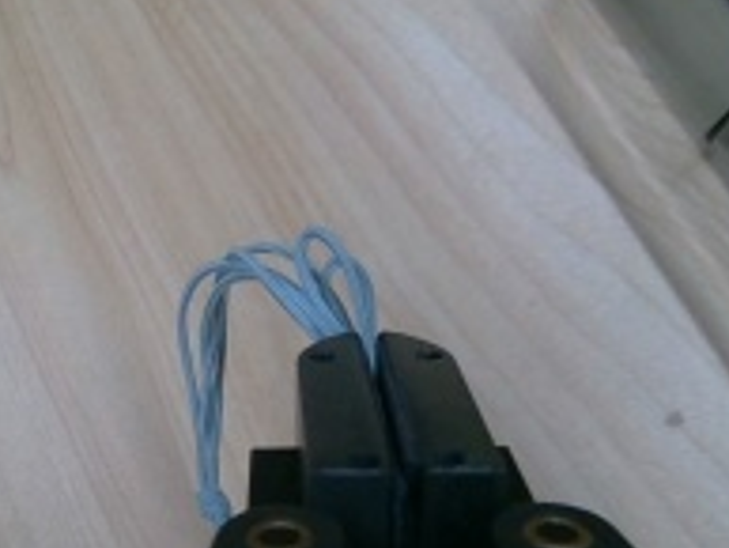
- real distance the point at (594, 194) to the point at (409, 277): 2.0 inches.
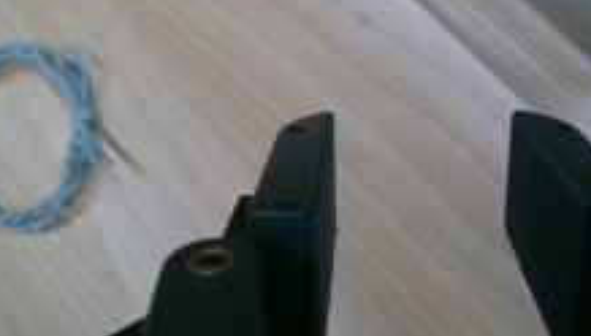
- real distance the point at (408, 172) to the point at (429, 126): 0.6 inches.
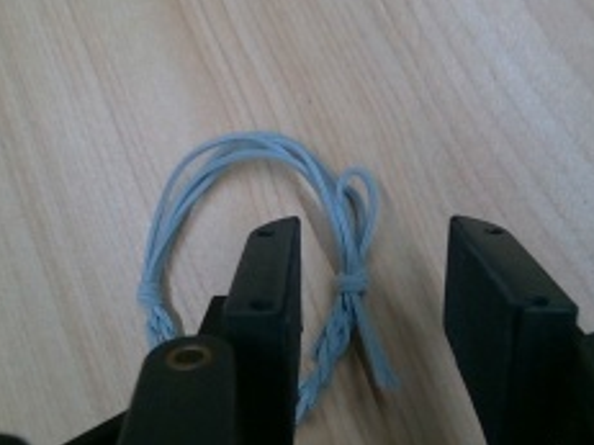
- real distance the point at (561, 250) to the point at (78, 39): 4.8 inches.
